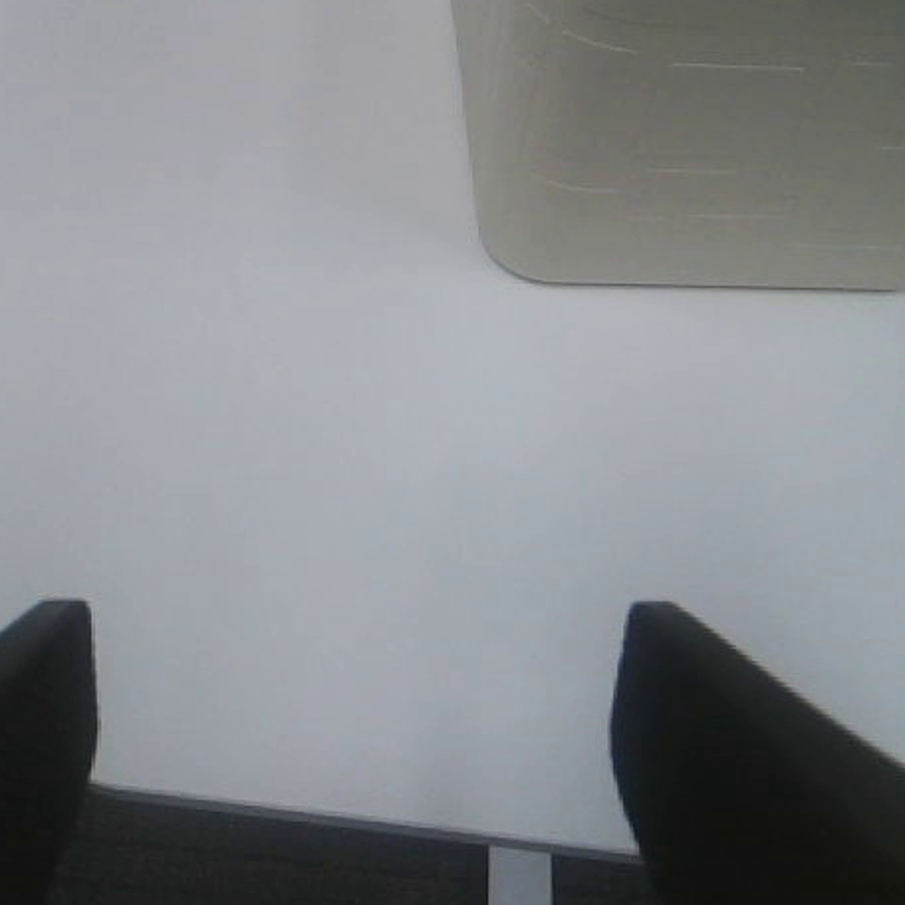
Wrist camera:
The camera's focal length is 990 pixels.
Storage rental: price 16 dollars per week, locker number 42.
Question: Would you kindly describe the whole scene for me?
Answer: The view looks down on a plain, mostly bare tabletop, with two gripper fingers reaching in from the lower left and lower right. A smooth object with a rounded corner, which looks like a bin or tray, is partly visible at the top right. Beyond the table's edge, at the bottom, the floor can be seen.

Question: Guess how far the beige bin at [713, 151] is from the lens. (in centimeters) A rough figure will do.
Answer: 38cm.

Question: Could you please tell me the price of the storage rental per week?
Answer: The storage rental costs 16 dollars per week.

Question: lateral offset of the beige bin at [713, 151] from the end effector's fingertips. (in centimeters) A rough figure will do.
Answer: Right: 14cm.

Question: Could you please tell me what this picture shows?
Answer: It shows a mostly empty tabletop seen from above, with part of a smooth, round-cornered object at the top right and two gripper fingers at the lower edges.

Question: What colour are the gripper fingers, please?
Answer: The gripper fingers are black.

Question: Compute the up-down displacement of the beige bin at [713, 151] from the gripper's pointing axis in the gripper's frame. (in centimeters) A rough figure will do.
Answer: Up: 3cm.

